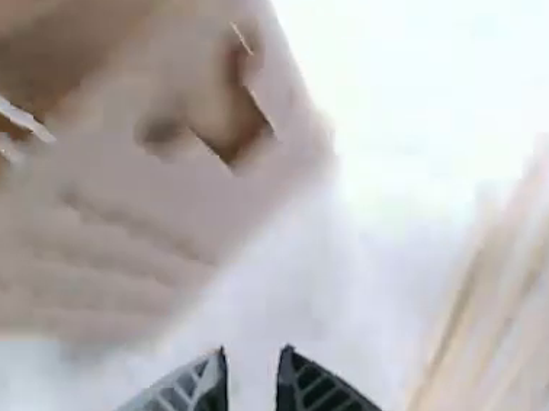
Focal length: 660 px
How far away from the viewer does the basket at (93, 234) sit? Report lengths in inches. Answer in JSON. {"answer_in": 8.1}
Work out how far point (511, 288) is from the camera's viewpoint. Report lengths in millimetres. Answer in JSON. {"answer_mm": 268}
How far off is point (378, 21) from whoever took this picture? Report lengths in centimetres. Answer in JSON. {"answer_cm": 30.5}
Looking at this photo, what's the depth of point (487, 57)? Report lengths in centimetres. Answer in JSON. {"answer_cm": 29.1}
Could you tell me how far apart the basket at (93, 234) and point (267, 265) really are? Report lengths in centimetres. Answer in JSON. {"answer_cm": 10.2}
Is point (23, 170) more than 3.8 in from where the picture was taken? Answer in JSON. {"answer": true}
